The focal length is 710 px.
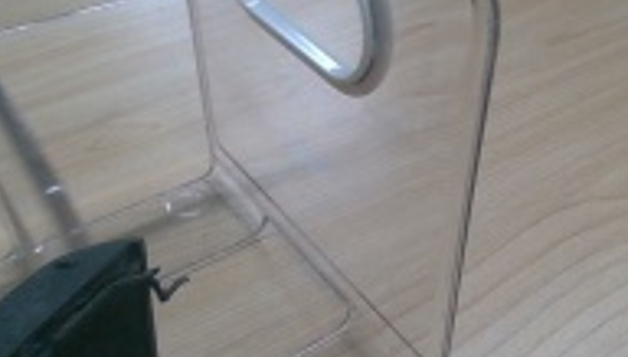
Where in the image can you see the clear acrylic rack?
[354, 145]

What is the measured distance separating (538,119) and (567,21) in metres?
0.11

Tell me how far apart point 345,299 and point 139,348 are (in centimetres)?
14.6

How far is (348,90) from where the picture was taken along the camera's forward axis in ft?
0.57

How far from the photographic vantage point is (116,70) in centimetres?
36.4

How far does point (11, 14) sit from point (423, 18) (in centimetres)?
33.2

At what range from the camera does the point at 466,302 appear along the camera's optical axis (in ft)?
0.80

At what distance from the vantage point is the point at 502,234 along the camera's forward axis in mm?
271

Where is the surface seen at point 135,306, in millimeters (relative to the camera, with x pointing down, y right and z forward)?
(16, -22, 90)

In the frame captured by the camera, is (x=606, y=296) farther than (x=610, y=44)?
No

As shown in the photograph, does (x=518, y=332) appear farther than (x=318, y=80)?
Yes

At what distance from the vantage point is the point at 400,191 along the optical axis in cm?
17.3

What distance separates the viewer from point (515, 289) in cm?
24.8

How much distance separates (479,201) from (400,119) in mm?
138

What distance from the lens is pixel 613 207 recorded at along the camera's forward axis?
0.923 ft

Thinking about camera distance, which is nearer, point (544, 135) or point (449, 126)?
point (449, 126)

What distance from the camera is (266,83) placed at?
22.0 centimetres

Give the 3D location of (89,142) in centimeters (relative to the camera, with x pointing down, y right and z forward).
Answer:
(-1.5, -9.5, 31.8)
